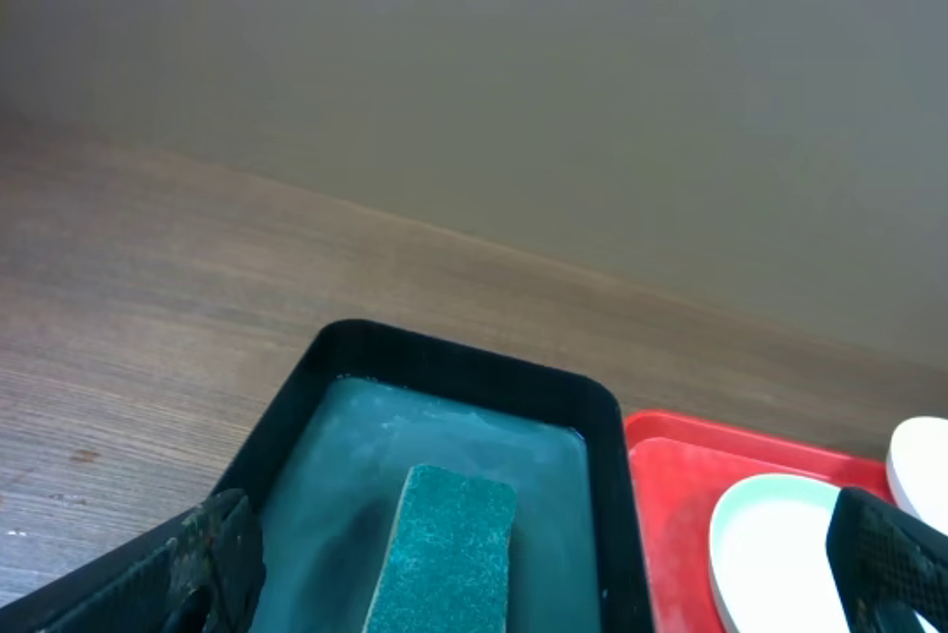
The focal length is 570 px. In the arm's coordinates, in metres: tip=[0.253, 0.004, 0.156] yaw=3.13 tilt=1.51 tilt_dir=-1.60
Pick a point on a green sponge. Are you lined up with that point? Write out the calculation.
Green sponge: pixel (441, 596)
Where the gripper would land if it went straight down: below the image
Gap right in the image ≈ -0.001 m
Gap up in the image ≈ 0.076 m
Image right, in the arm's axes = (cos(yaw), sin(yaw)) = (cos(3.13), sin(3.13)) = (-1.000, 0.012)
Image up, in the arm's axes = (-sin(yaw), cos(yaw)) = (-0.012, -1.000)
Move = gap right · image right + gap up · image up = -0.001 · (-1.000, 0.012) + 0.076 · (-0.012, -1.000) = (0.000, -0.076) m
Target = tip + move = (0.253, 0.004) + (0.000, -0.076) = (0.253, -0.072) m
Length of the move = √(0.000² + (-0.076)²) = 0.076 m
Lined up (within 0.02 m)? 0.076 ≥ 0.02, so no
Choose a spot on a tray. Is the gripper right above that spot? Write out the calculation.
Tray: pixel (695, 455)
Where the gripper would land if it went straight down: below the image
Gap right in the image ≈ 0.158 m
Gap up in the image ≈ 0.230 m
Image right, in the arm's axes = (cos(yaw), sin(yaw)) = (cos(3.13), sin(3.13)) = (-1.000, 0.012)
Image up, in the arm's axes = (-sin(yaw), cos(yaw)) = (-0.012, -1.000)
Move = gap right · image right + gap up · image up = 0.158 · (-1.000, 0.012) + 0.230 · (-0.012, -1.000) = (-0.161, -0.228) m
Target = tip + move = (0.253, 0.004) + (-0.161, -0.228) = (0.092, -0.224) m
Length of the move = √((-0.161)² + (-0.228)²) = 0.279 m
Lined up (within 0.02 m)? 0.279 ≥ 0.02, so no
